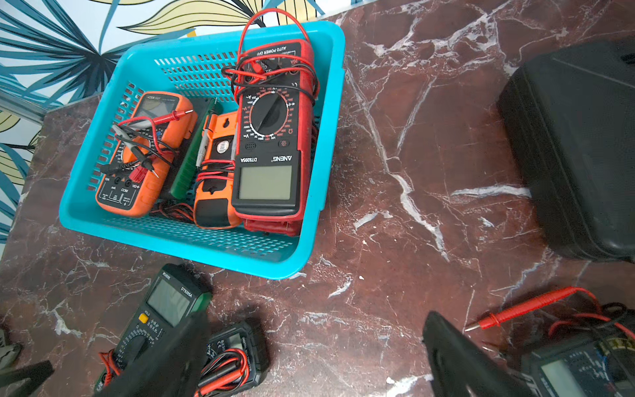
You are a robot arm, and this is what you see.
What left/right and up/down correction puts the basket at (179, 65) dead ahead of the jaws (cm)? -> Correction is 20.5 cm to the left and 10.2 cm up.
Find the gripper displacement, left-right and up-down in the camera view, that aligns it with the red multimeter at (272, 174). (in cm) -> Correction is 4.4 cm to the left and 0.1 cm up.
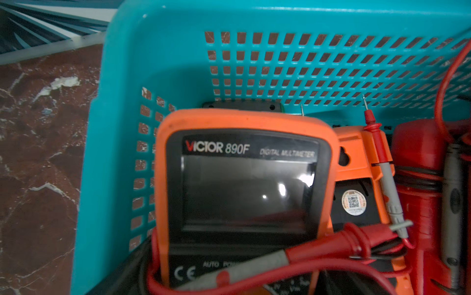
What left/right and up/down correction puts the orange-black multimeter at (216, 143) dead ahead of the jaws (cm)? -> Correction is 0.8 cm to the left and 5.9 cm up.
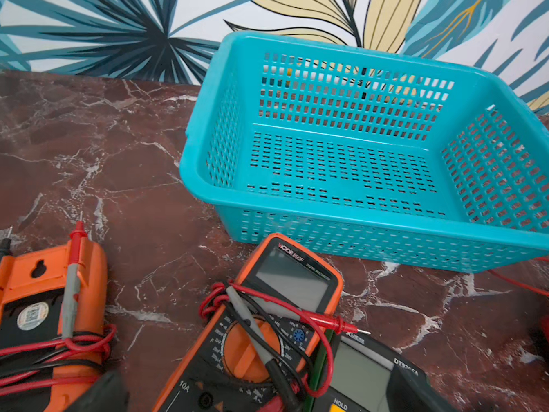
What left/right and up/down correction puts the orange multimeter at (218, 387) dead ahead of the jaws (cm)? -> Correction is 2.7 cm to the left and 9.1 cm down.
